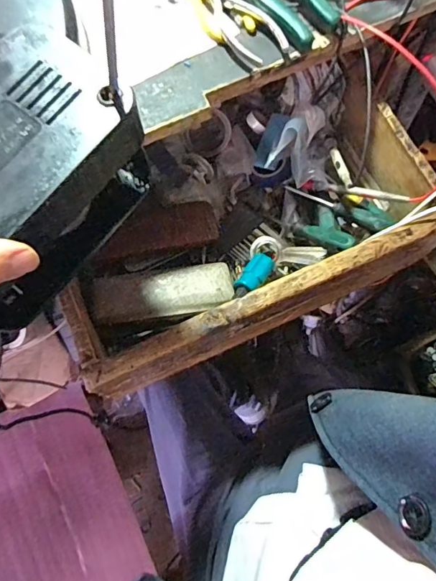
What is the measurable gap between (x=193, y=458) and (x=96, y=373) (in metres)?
0.248

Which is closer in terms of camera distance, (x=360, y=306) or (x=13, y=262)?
(x=13, y=262)

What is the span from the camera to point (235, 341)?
528mm

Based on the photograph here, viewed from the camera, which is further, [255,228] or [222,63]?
[255,228]

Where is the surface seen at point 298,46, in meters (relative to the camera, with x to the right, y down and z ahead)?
(0.073, -0.220, 0.422)

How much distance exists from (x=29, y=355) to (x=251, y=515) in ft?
2.198

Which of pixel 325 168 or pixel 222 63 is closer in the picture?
pixel 222 63

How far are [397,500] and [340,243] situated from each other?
0.911 feet

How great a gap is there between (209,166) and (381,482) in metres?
0.396

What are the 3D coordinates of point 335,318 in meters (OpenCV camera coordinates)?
(0.281, 0.067, 1.120)

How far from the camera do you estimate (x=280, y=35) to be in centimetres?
42.2

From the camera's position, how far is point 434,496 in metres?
0.272

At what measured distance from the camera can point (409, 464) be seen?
0.285m

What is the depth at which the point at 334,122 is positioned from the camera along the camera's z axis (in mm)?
572

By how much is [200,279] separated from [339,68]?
0.935ft

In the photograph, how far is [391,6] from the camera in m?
0.444

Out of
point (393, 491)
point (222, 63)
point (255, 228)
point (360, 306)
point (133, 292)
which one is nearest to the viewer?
point (393, 491)

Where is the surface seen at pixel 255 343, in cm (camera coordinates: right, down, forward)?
(9.2, 13.0, 115.4)

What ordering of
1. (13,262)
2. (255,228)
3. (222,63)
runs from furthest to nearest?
(255,228) > (222,63) > (13,262)

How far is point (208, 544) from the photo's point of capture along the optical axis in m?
0.551

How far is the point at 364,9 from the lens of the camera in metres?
0.440

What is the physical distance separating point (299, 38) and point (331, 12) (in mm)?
38

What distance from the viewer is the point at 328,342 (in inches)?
42.84
